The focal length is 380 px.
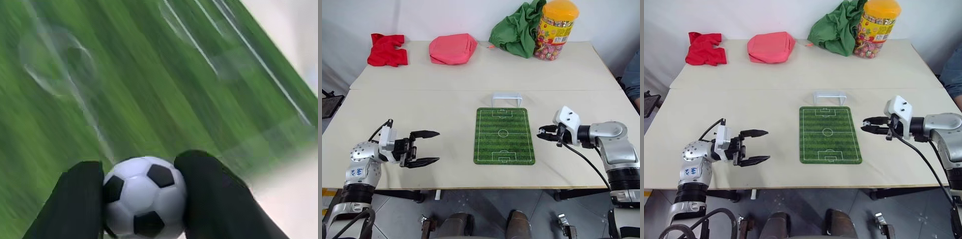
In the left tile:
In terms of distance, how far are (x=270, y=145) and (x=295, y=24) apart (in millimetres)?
93

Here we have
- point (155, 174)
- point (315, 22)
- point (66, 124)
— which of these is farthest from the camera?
point (315, 22)

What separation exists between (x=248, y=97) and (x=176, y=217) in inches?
5.86

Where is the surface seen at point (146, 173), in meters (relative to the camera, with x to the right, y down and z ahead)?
(-0.003, 0.012, 0.085)

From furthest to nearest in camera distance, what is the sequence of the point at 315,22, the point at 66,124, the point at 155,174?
the point at 315,22 → the point at 66,124 → the point at 155,174

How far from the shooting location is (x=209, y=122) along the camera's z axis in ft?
0.687

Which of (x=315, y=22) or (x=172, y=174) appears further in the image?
(x=315, y=22)

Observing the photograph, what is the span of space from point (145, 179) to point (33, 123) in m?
0.119

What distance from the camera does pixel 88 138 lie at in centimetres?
19.1

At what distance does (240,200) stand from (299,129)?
0.515ft

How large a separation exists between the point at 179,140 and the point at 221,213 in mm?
131

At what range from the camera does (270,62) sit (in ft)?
0.777

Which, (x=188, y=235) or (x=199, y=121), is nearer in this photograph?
(x=188, y=235)

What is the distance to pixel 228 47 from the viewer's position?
0.237 meters

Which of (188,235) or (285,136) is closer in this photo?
(188,235)

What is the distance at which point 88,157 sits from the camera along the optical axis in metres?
0.186

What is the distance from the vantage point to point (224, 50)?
23.5 centimetres

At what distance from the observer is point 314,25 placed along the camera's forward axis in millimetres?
260

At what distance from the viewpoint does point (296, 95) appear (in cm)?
22.8

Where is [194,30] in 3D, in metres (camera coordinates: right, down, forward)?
(0.021, -0.054, 0.239)

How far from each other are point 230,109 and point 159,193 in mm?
140

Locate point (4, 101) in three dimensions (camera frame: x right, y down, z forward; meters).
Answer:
(-0.078, -0.009, 0.188)

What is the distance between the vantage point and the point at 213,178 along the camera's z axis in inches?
3.20
